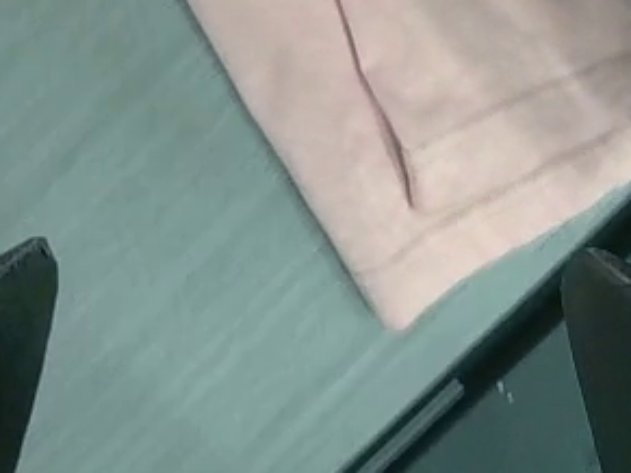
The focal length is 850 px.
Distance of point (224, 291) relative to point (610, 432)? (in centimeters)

20.0

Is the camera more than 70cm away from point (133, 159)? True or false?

False

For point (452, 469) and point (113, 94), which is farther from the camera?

point (452, 469)

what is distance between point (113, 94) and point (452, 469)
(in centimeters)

20.3

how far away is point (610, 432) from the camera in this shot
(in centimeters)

13.0

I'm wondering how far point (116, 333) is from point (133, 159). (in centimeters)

6.4

